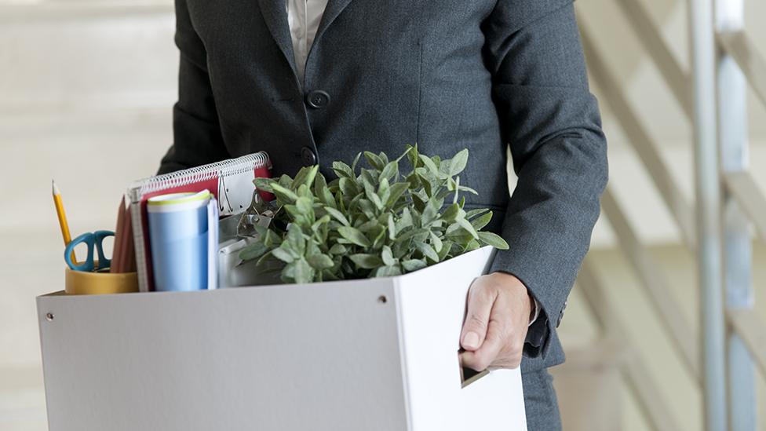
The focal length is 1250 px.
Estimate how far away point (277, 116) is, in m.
1.334
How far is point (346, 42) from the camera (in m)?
1.293
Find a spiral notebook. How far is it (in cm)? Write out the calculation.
Position in the image: (194, 181)
Edges: (134, 233), (268, 155)
Apparent size = √((268 - 134)² + (233 - 155)²) = 155 px
Actual size ≈ 14.5 cm
Depth = focal length · actual size / apparent size = 1250 · 14.5 / 155 = 116.9 cm
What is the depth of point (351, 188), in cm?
112.9
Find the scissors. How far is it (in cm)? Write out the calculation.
Position in the image: (91, 244)
Edges: (69, 265), (114, 232)
Apparent size = √((114 - 69)² + (265 - 232)²) = 56 px
Actual size ≈ 5.0 cm
Depth = focal length · actual size / apparent size = 1250 · 5.0 / 56 = 111.6 cm
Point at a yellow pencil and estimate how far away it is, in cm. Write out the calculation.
Position in the image: (62, 217)
Edges: (52, 180), (75, 264)
Apparent size = √((75 - 52)² + (264 - 180)²) = 87 px
Actual size ≈ 7.8 cm
Depth = focal length · actual size / apparent size = 1250 · 7.8 / 87 = 112.1 cm
